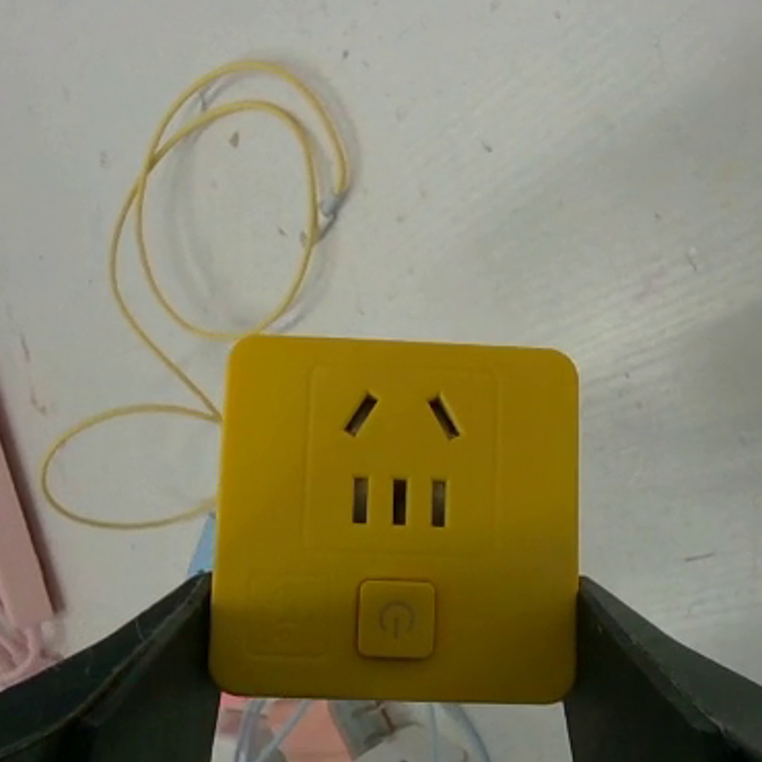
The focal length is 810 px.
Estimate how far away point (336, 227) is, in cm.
31.5
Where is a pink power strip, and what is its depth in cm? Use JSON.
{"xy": [3, 526], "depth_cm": 55.2}
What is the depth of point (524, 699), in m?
0.127
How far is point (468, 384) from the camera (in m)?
0.127
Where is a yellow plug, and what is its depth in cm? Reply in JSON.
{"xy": [396, 501], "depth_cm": 12.6}
